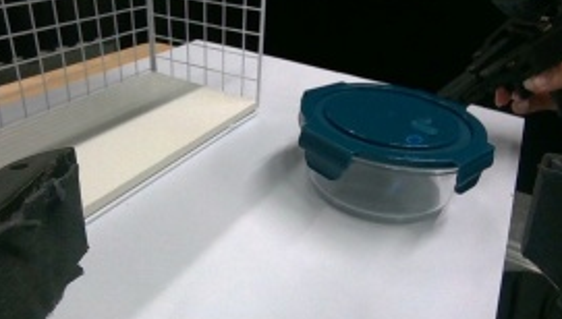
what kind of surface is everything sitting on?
a plain white tabletop

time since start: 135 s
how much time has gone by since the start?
135 seconds have gone by since the start.

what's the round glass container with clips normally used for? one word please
storage

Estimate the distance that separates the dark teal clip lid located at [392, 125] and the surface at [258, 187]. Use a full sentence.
Between the dark teal clip lid located at [392, 125] and the surface at [258, 187], the distance is 0.121 m.

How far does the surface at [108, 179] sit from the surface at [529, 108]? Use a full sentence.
The surface at [108, 179] lies at a distance from the surface at [529, 108] of about 0.406 m.

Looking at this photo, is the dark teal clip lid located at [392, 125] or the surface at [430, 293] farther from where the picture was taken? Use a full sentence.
Between the dark teal clip lid located at [392, 125] and the surface at [430, 293], the greater distance from the camera belongs to the dark teal clip lid located at [392, 125].

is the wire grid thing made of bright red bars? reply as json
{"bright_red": false, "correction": "the wire grid's bars are white or light grey"}

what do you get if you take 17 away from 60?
it's 43

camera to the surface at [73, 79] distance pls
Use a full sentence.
The distance between the lens and the surface at [73, 79] is 0.537 m.

